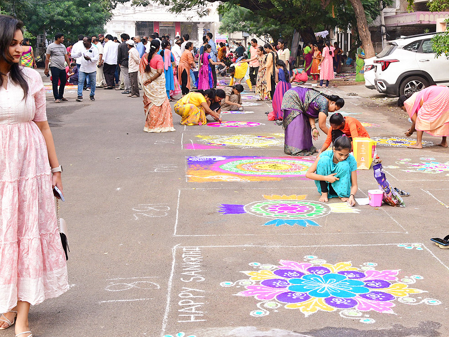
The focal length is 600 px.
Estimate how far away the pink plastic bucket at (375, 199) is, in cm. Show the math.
Edge pixels: (375, 189), (375, 207)
Real size ≈ 17.3 cm
Size in pixels = 207 − 189 = 18 px
Distance = focal length × real size ÷ size in pixels = 600 × 17.3 ÷ 18 = 576.7 cm
